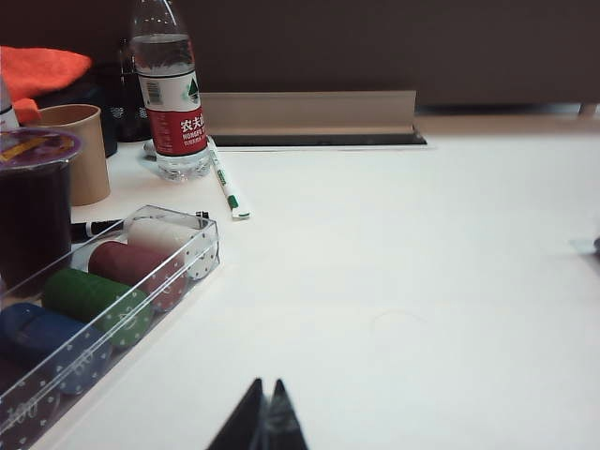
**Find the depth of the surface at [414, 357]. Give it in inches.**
11.3in, roughly.

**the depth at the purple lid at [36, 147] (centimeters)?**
Around 30.6cm.

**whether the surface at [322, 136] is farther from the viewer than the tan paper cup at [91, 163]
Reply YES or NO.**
YES

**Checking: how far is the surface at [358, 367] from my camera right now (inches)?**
Maybe 10.9in.

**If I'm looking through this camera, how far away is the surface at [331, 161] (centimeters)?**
57.5cm or so.

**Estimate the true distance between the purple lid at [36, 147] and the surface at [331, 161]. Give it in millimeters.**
Around 353mm.

